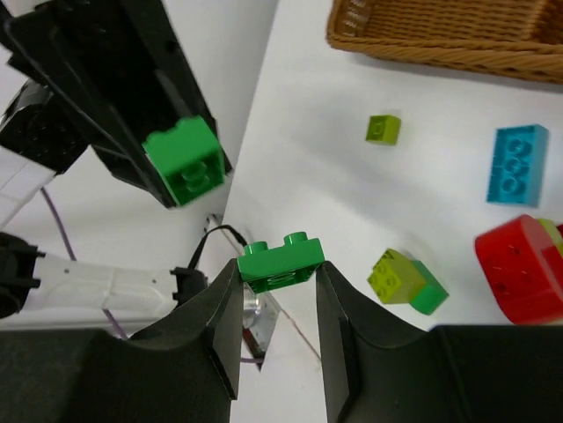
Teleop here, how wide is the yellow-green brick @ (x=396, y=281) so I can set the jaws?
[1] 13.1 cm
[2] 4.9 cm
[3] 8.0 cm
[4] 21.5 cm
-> 2
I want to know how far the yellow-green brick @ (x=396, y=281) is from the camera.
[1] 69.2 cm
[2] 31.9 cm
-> 2
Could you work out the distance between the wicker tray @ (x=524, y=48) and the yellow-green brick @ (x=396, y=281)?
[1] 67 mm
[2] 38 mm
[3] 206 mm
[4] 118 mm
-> 3
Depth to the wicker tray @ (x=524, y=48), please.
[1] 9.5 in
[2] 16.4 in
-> 1
